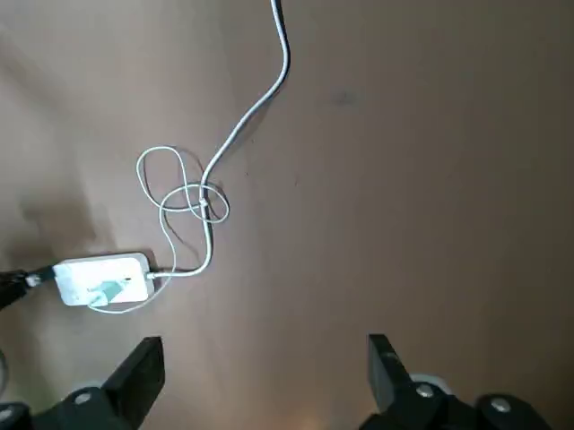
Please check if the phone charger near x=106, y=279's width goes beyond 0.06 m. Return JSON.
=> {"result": true}
